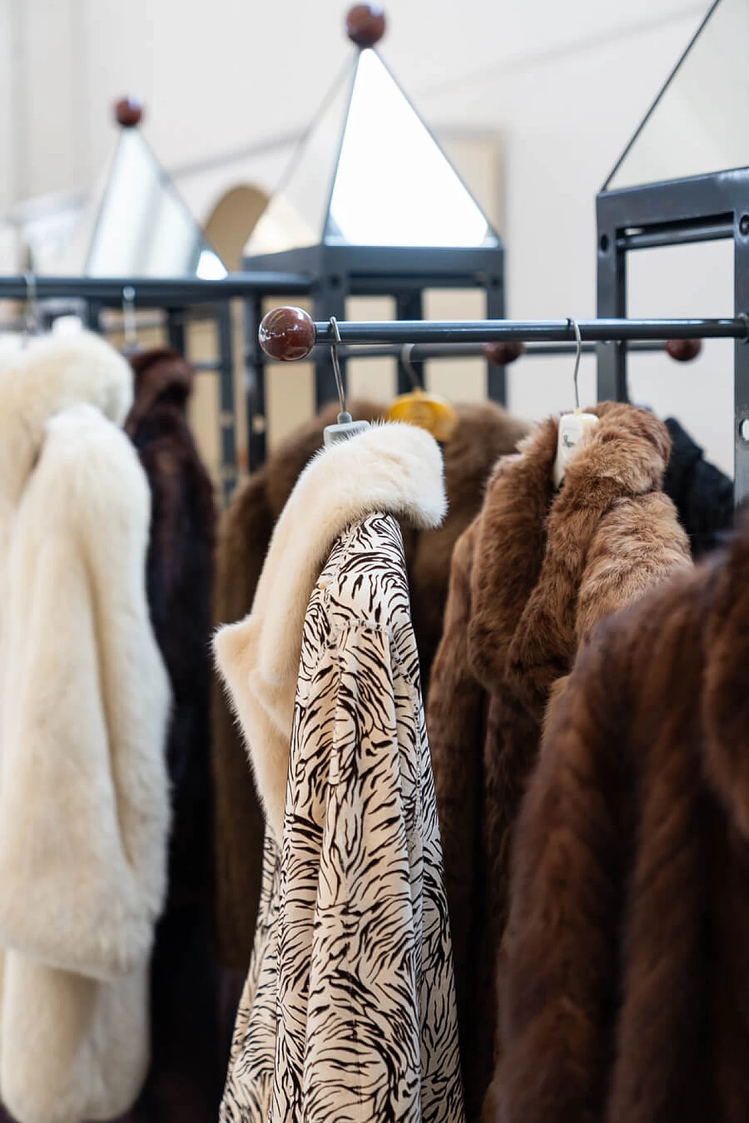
### Estimate, in the real 3D scene, the distance from the fur sleeve at (228, 734) to point (574, 791).
approx 79 cm

### how far away is the fur sleeve at (228, 734) from the camera in this shot
The camera is 188 cm from the fur sleeve at (228, 734).

### what depth is the fur collar at (295, 573) at
That's 136 cm.

### Tell me if the brown fur coat at (240, 591) is beyond 100 cm from the camera.
yes

### What distance separates the brown fur coat at (240, 591) from the fur collar at (295, 573)?
roughly 47 cm

### Point (574, 791) or point (274, 679), farther from camera?
My answer is point (274, 679).

### Let me know the depth of point (416, 815).
Maybe 132 cm.

